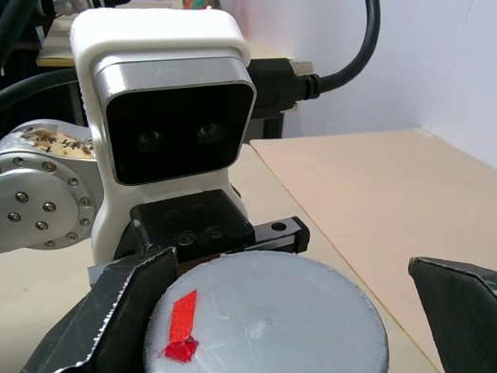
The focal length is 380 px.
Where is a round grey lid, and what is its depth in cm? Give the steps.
Pixel: (285, 336)
Edges: (151, 320), (387, 369)
Span in the image = √((387 - 151)² + (369 - 320)²) = 241 px
Real span ≈ 4.6 cm
Distance from the camera = focal length × real span / span in the image = 380 × 4.6 / 241 = 7.3 cm
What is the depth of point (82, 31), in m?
0.095
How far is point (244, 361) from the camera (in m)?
0.068
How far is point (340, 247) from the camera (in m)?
0.440
